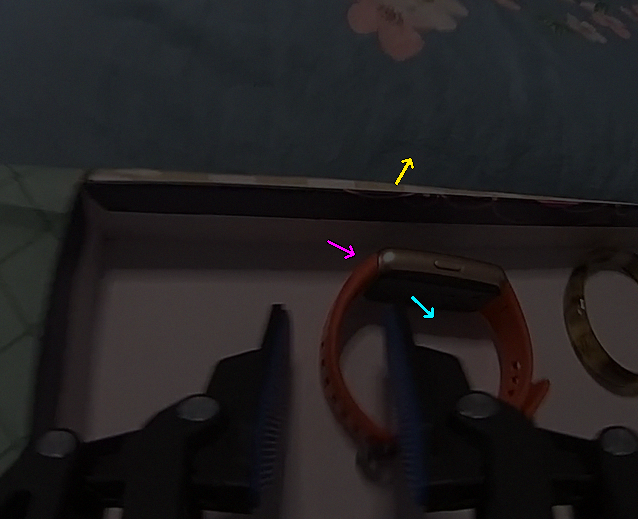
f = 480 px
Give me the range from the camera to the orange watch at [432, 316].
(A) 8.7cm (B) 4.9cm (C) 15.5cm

(C)

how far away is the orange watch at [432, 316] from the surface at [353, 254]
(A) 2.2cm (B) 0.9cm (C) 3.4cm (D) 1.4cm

(C)

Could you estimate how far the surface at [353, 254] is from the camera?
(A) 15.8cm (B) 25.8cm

(A)

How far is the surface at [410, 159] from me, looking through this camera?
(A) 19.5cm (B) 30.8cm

(B)

